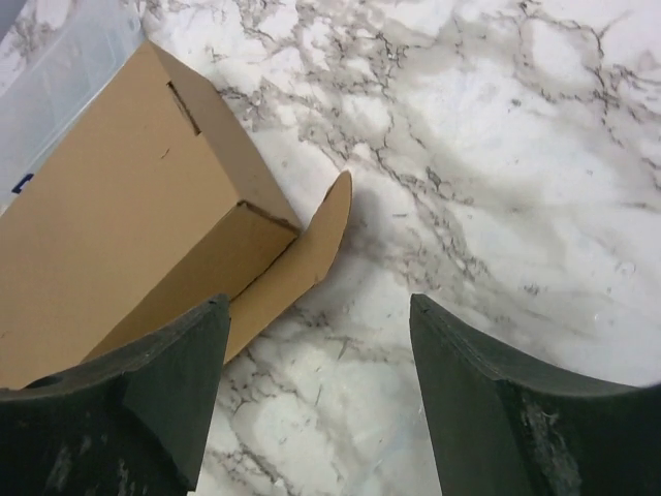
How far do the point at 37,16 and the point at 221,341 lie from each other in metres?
0.656

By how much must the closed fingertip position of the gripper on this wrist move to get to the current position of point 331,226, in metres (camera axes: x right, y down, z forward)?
(0.004, -0.033, 0.082)

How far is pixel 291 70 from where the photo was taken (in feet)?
1.008

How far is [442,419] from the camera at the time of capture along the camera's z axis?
0.105 metres

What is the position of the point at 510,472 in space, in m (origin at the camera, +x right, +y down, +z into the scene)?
(0.029, 0.036, 0.066)

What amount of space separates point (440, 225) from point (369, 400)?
105mm

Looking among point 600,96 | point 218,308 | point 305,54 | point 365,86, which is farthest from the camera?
point 305,54

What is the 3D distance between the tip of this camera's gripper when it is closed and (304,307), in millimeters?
109

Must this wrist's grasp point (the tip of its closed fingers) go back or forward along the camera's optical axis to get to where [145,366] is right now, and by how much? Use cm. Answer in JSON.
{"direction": "back", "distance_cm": 6.5}

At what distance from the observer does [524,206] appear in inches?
8.25

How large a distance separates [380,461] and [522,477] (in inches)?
6.56

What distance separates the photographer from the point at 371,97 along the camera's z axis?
0.880 feet

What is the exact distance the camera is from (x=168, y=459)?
9.4 centimetres

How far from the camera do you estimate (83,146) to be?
29.7cm

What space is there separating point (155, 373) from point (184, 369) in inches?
0.64

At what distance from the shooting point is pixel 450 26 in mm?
253

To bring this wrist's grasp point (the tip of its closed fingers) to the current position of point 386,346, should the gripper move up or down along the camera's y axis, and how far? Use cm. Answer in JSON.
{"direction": "down", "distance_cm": 3.4}

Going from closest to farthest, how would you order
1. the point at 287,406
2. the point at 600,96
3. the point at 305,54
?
the point at 600,96, the point at 287,406, the point at 305,54

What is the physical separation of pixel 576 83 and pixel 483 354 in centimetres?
19.2

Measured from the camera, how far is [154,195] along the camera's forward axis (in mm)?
244

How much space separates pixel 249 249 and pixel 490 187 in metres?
0.142

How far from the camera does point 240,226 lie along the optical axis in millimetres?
224

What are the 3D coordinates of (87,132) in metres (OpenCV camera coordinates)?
(-0.183, -0.088, 0.298)

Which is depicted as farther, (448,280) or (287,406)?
(287,406)

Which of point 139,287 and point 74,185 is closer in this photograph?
point 139,287

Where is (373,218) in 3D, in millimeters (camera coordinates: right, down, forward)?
(24, -20, 248)

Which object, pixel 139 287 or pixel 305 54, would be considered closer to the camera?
pixel 139 287
